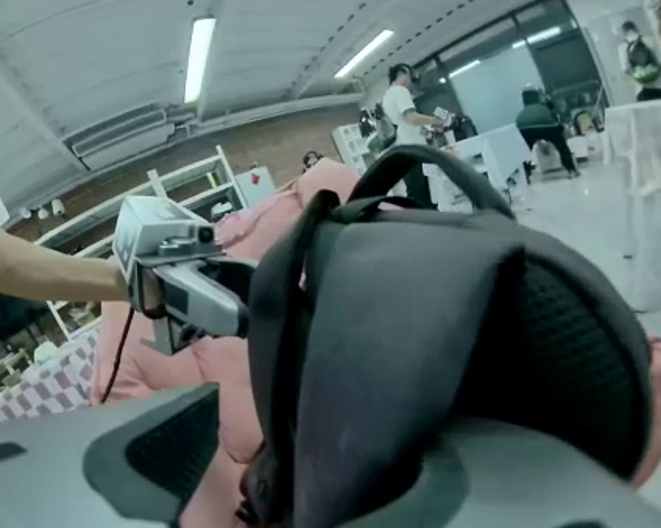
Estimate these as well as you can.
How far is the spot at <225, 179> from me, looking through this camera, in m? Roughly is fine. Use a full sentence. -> From the viewpoint of this photo, the spot at <225, 179> is 3.30 m away.
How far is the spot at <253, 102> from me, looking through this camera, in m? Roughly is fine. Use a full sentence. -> From the viewpoint of this photo, the spot at <253, 102> is 3.61 m away.
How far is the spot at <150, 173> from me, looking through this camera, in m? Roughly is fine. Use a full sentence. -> From the viewpoint of this photo, the spot at <150, 173> is 2.33 m away.
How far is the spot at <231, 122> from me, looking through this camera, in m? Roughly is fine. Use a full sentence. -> From the viewpoint of this photo, the spot at <231, 122> is 3.24 m away.
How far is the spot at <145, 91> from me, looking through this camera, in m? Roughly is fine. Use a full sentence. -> From the viewpoint of this photo, the spot at <145, 91> is 1.88 m away.
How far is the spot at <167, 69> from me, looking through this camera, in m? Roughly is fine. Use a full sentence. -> From the viewpoint of this photo, the spot at <167, 69> is 1.79 m away.
